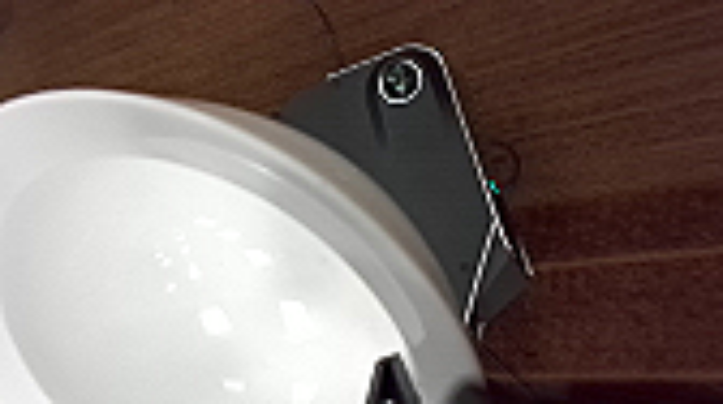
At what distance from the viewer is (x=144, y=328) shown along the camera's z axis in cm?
16.0

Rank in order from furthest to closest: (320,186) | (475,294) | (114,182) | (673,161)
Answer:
(673,161)
(475,294)
(114,182)
(320,186)

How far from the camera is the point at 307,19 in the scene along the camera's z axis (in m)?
0.82

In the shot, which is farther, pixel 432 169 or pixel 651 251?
pixel 651 251

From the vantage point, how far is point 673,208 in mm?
639

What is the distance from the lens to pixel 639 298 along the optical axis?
67.1cm

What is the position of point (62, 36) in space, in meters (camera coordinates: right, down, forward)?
(-0.823, -0.459, 1.072)

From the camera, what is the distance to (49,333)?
15.8 cm

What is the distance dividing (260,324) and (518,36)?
69.7 cm

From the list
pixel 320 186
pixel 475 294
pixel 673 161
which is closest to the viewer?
pixel 320 186

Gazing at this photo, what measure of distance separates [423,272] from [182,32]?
3.397 feet

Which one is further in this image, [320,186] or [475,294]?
[475,294]

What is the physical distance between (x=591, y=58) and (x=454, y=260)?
44.4 centimetres

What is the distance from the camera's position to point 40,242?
14.8 cm

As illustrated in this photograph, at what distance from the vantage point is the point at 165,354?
16.1cm

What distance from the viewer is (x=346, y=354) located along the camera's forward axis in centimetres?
14.9

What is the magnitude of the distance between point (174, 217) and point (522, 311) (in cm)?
72.9

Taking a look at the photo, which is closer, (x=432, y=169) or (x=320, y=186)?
(x=320, y=186)

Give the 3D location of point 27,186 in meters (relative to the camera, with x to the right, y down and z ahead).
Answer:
(-0.119, -0.005, 0.139)

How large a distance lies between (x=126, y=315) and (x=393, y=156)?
0.39 meters

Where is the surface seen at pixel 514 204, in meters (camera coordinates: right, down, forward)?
(0.282, 0.004, 0.715)

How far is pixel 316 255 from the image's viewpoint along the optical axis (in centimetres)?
14.0

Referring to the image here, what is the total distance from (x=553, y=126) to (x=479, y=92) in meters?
0.14
